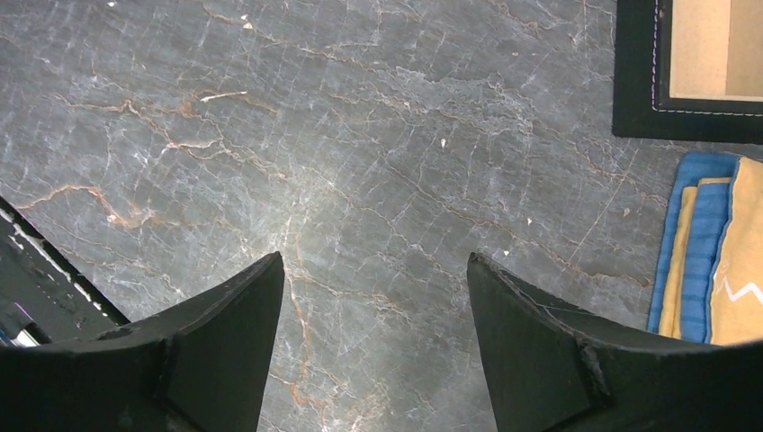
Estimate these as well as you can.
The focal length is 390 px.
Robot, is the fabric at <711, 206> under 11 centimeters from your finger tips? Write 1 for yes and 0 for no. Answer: 0
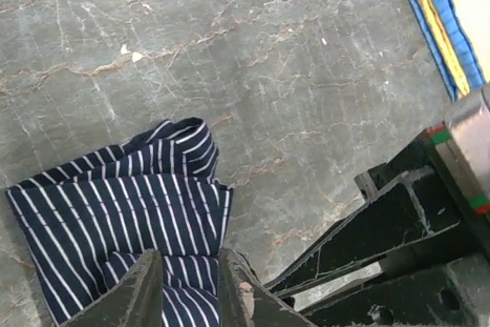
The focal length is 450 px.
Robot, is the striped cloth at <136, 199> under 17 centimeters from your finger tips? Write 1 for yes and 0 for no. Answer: 1
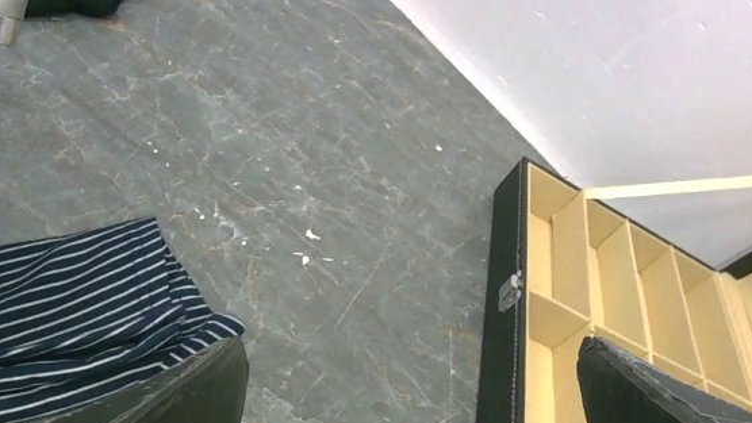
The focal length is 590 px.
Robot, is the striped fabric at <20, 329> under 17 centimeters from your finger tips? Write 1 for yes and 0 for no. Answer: 0
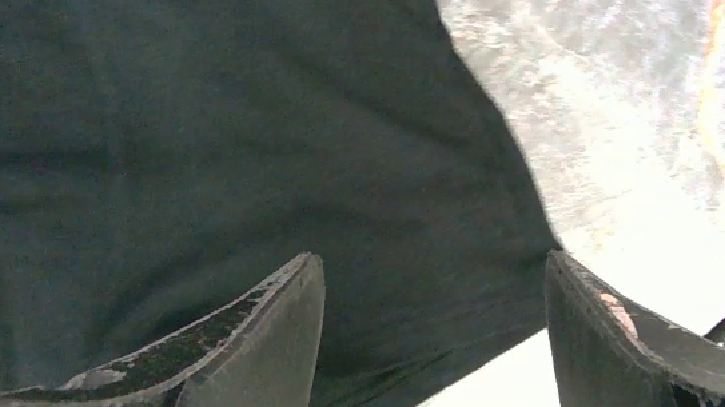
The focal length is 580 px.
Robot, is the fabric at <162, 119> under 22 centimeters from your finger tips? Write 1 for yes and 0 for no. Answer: 1
